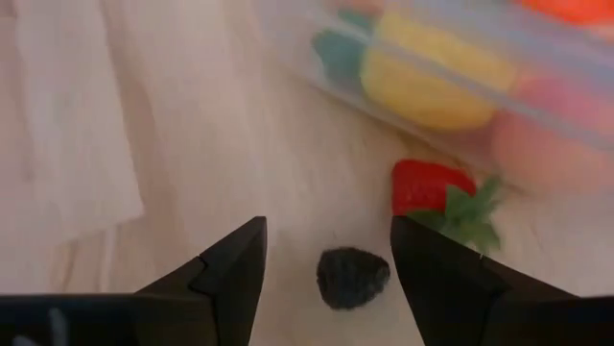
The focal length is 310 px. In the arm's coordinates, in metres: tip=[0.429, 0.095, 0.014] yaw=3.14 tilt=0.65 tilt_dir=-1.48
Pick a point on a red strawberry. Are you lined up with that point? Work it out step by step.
Red strawberry: pixel (429, 185)
Where the gripper would land if lowered vertically: (334, 235)
Gap right in the picture ≈ 0.039 m
Gap up in the picture ≈ 0.018 m
Picture right, in the arm's axes = (cos(yaw), sin(yaw)) = (cos(3.14), sin(3.14)) = (-1.000, 0.002)
Picture up, in the arm's axes = (-sin(yaw), cos(yaw)) = (-0.002, -1.000)
Move = gap right * picture right + gap up * picture up = 0.039 * (-1.000, 0.002) + 0.018 * (-0.002, -1.000) = (-0.039, -0.018) m
New position = tip + move = (0.429, 0.095) + (-0.039, -0.018) = (0.390, 0.077) m
Length of the move = sqrt((-0.039)^2 + (-0.018)^2) = 0.043 m
Lined up (within 0.02 m)? 0.043 >= 0.02, so no
